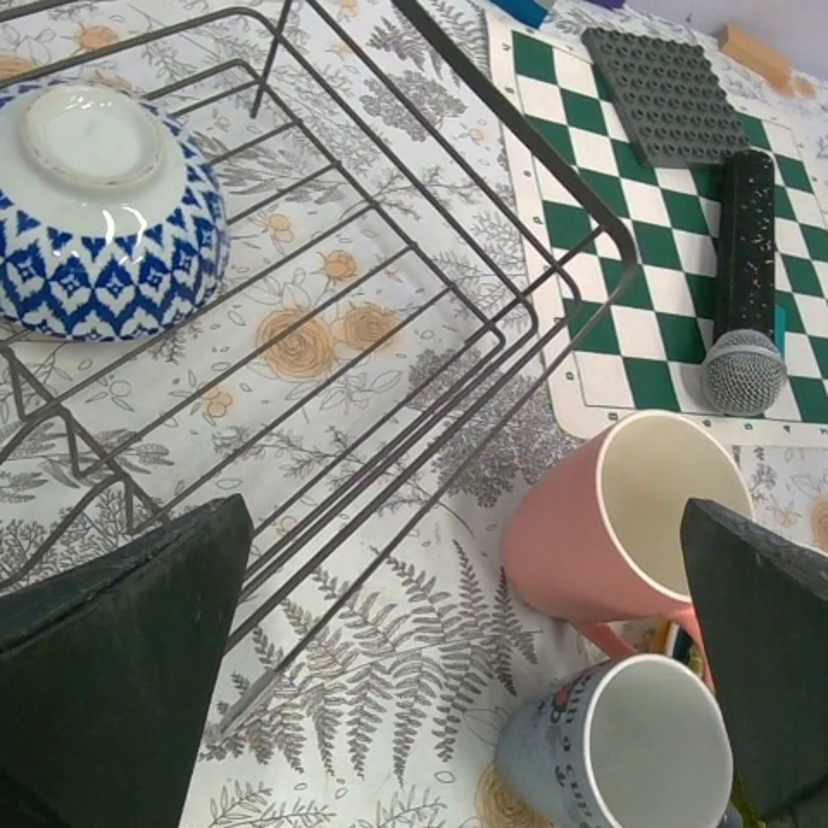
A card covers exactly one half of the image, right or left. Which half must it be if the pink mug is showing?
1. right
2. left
2
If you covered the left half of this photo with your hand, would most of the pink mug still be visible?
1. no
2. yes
2
